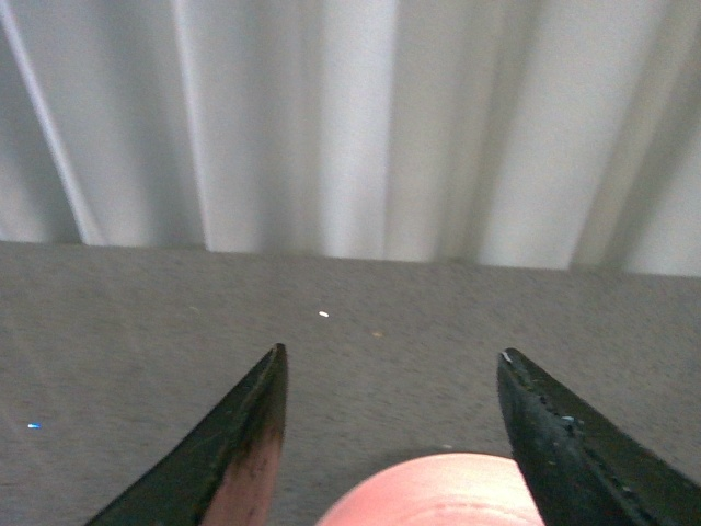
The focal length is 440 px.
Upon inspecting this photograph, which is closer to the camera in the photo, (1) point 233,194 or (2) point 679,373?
(2) point 679,373

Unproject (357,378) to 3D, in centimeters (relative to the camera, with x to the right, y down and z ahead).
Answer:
(0.6, 9.0, 35.9)

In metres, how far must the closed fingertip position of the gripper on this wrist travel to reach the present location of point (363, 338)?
0.300

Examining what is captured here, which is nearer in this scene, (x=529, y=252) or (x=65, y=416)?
(x=65, y=416)

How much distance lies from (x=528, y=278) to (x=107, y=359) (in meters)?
0.427

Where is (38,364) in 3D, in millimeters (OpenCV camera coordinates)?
(-262, 80, 364)

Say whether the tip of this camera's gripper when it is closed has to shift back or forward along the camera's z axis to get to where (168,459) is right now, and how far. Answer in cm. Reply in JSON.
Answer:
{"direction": "back", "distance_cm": 3.5}

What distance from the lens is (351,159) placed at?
429 mm

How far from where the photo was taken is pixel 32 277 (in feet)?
1.516

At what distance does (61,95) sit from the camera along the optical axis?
40.4 cm

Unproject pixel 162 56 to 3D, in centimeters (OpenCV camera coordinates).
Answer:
(-17.5, -19.9, 40.5)

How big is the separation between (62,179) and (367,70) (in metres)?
0.345

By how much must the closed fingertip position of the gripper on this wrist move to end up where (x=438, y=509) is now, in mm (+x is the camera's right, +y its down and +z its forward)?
(45, 123, 161)

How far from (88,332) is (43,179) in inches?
8.41

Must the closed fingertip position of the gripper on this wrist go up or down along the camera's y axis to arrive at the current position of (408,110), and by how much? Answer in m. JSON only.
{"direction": "up", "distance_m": 0.163}

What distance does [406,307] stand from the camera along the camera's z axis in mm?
439

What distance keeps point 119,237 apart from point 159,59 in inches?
8.45

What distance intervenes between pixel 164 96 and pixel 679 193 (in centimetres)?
52.9

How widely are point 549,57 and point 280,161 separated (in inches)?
10.49

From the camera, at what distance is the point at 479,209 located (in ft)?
1.542

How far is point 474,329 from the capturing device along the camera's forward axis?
1.354 ft

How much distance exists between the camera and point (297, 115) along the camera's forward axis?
43.3cm

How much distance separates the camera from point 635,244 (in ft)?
1.566

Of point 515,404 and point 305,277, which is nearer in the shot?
point 515,404

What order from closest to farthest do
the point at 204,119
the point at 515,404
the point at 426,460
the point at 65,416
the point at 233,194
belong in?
the point at 515,404, the point at 426,460, the point at 65,416, the point at 204,119, the point at 233,194

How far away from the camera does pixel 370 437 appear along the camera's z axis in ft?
1.025

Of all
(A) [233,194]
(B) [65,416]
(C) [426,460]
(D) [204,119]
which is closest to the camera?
(C) [426,460]
